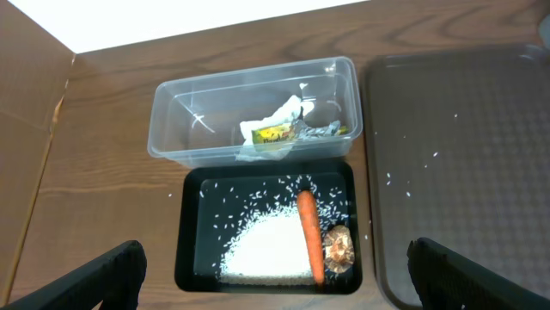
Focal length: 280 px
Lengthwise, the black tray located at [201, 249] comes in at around 0.273 m.
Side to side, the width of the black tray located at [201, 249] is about 0.195 m.
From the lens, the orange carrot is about 0.419 m away.
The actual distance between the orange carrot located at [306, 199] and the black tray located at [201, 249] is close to 0.190 m.
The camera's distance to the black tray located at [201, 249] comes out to 0.451 m.
